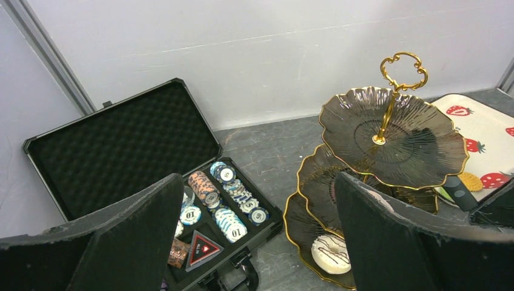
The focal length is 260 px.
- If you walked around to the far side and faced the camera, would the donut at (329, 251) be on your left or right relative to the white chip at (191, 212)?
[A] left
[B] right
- [A] left
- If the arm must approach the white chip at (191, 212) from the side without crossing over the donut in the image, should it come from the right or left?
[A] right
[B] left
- [B] left
